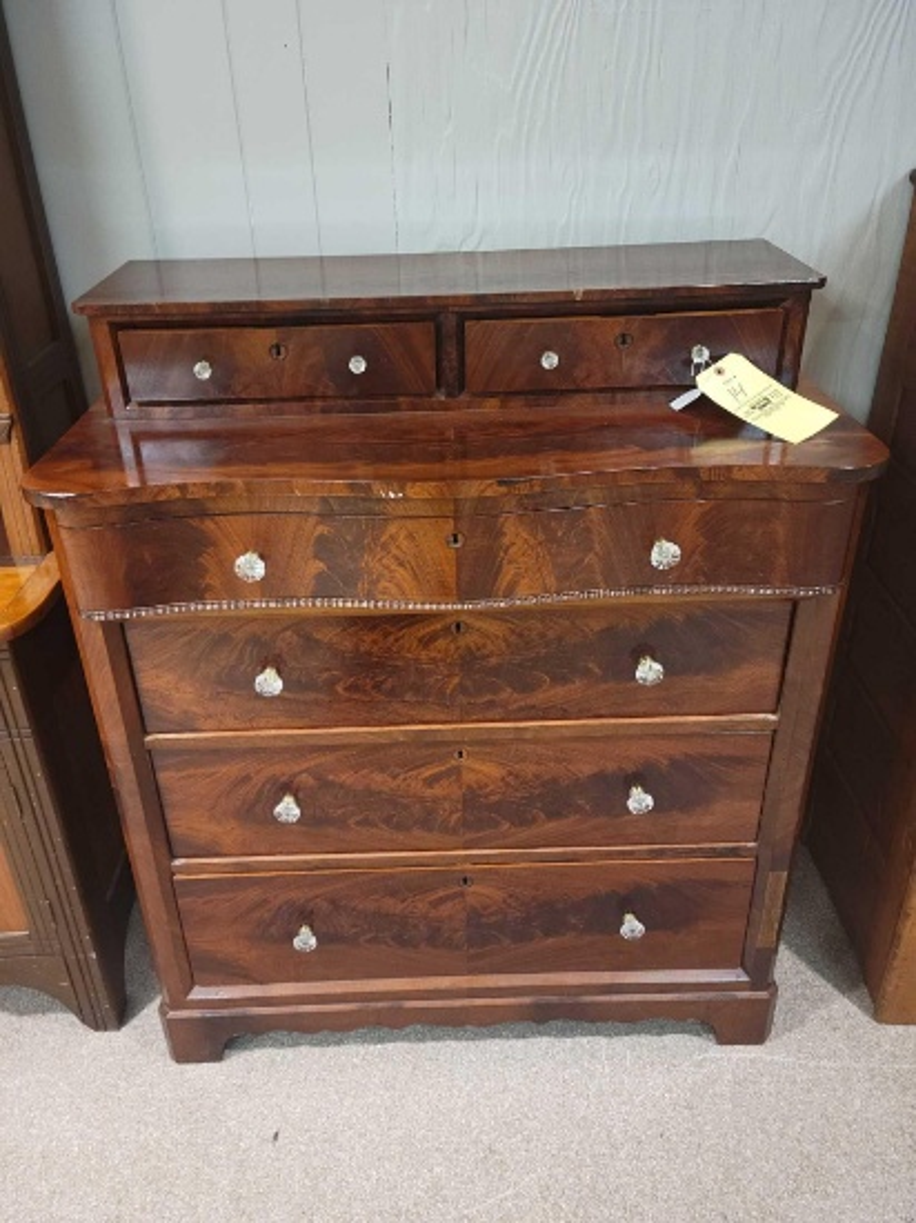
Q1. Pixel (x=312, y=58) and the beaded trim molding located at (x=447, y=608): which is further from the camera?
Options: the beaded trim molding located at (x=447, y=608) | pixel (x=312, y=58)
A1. pixel (x=312, y=58)

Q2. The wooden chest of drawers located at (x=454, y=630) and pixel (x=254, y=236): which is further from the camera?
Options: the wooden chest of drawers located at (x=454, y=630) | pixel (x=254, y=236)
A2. pixel (x=254, y=236)

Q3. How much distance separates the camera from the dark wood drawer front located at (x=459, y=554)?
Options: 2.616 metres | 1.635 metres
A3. 1.635 metres

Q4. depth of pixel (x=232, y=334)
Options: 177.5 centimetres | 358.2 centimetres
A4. 177.5 centimetres

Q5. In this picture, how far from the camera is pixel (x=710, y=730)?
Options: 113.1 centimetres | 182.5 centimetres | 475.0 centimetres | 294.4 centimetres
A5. 182.5 centimetres

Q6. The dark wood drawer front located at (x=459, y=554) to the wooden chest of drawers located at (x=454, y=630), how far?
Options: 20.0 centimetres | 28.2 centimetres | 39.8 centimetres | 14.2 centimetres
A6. 14.2 centimetres

